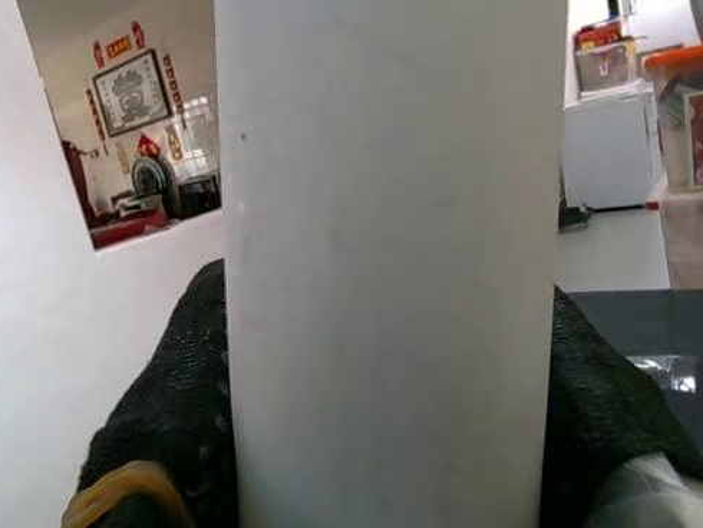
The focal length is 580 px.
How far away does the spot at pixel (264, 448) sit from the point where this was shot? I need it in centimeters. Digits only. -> 5.8
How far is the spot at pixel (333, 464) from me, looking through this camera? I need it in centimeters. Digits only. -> 5.5
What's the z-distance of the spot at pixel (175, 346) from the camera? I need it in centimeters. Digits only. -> 6.7
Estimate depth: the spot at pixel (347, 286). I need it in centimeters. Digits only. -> 5.4
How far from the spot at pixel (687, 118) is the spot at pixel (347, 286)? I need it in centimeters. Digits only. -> 111.6
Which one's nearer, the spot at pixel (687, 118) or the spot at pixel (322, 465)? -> spot at pixel (322, 465)
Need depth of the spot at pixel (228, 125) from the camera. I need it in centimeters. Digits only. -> 5.9
